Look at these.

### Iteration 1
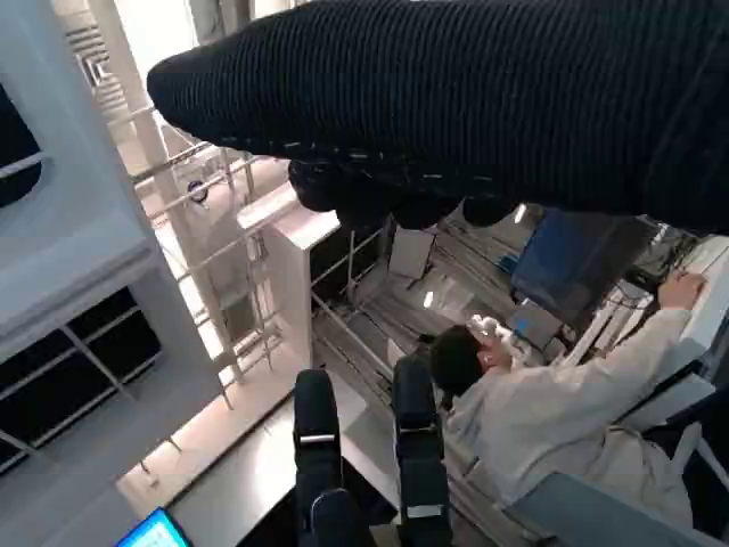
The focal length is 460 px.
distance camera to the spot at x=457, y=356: 1.44 m

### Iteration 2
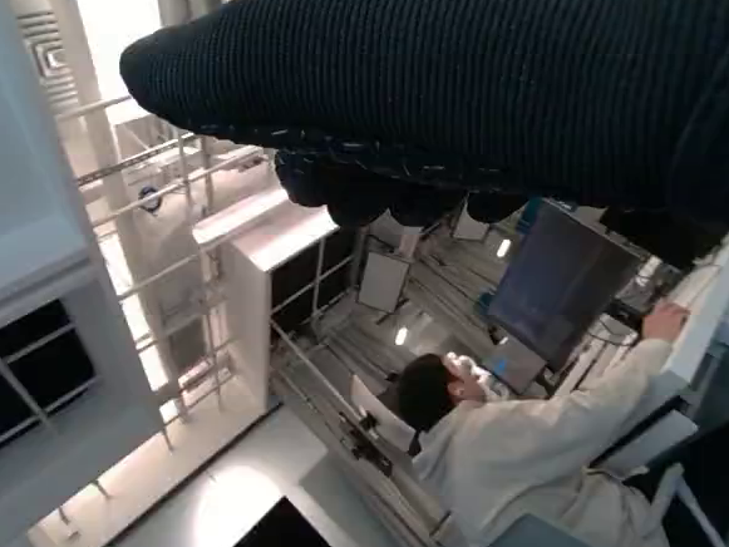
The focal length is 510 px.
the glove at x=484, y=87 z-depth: 0.06 m
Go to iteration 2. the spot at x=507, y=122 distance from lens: 0.06 m
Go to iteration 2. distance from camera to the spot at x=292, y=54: 0.07 m
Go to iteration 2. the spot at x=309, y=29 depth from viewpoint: 0.07 m
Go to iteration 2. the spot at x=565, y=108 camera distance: 0.06 m
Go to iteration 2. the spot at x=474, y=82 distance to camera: 0.06 m
